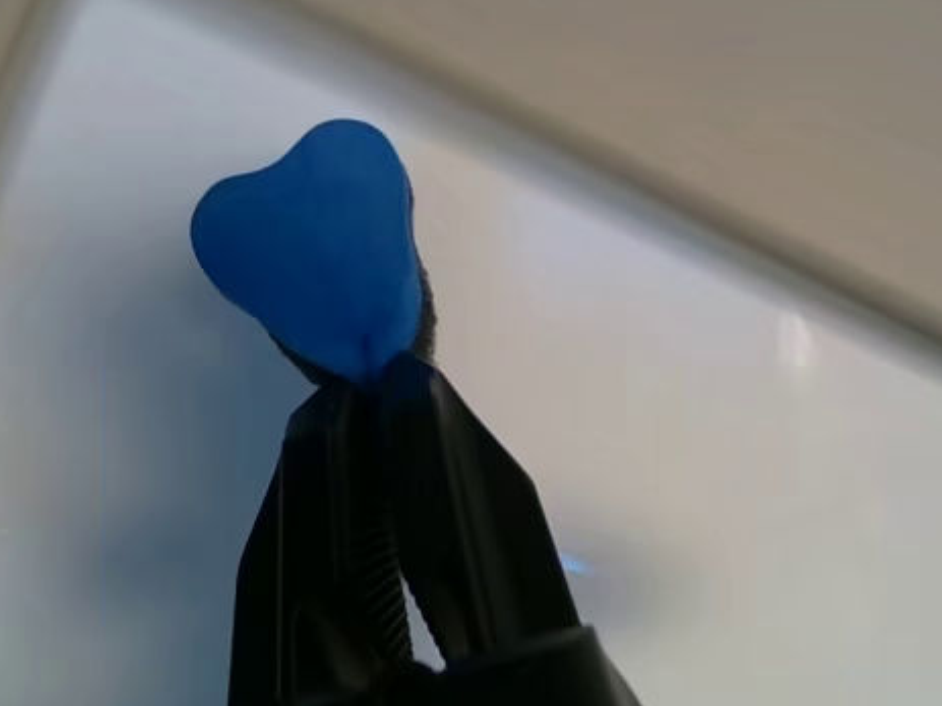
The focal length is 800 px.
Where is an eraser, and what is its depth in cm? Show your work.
Location: (316, 241)
Opposite edges: (243, 310), (411, 214)
Apparent span = sqrt((411 - 243)^2 + (310 - 214)^2) = 193 px
Actual span ≈ 3.1 cm
Depth = focal length * actual span / apparent span = 800 * 3.1 / 193 = 12.8 cm
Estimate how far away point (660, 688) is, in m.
0.193
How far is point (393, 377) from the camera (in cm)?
11.5
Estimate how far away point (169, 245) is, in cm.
22.7
